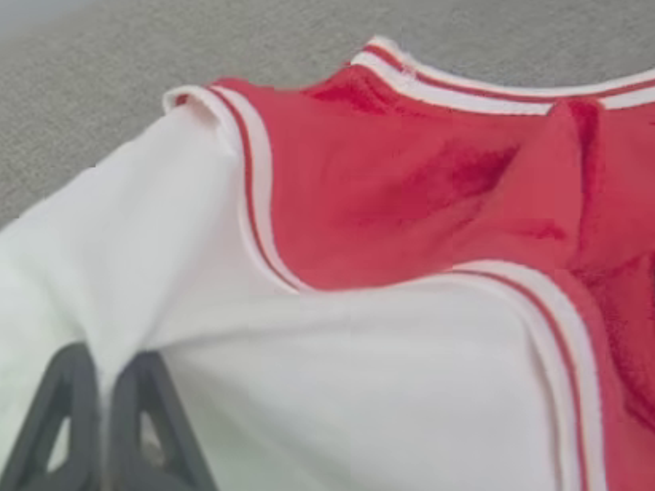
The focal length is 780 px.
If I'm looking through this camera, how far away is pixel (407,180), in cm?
24.4
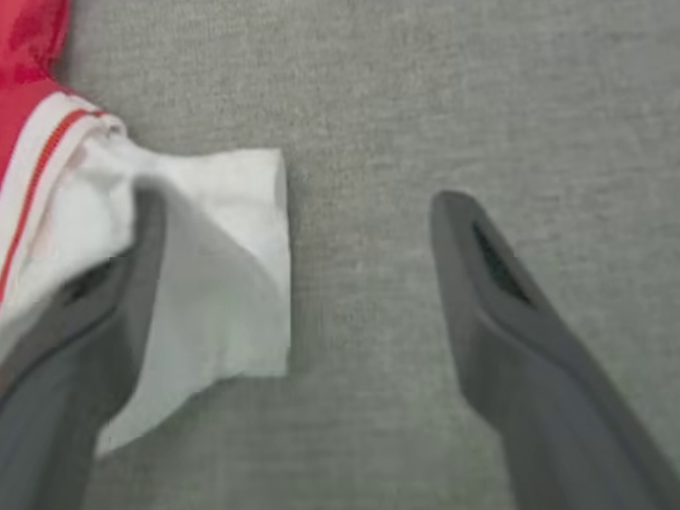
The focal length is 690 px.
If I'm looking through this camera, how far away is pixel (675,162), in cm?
15.7
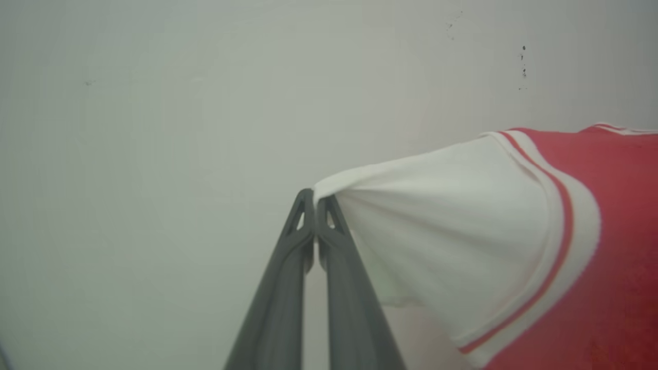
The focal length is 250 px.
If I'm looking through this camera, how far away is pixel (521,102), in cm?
40.8
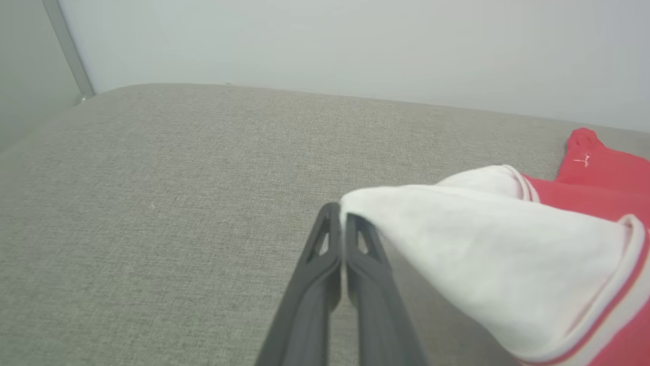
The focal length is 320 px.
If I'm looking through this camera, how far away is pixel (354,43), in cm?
55.1
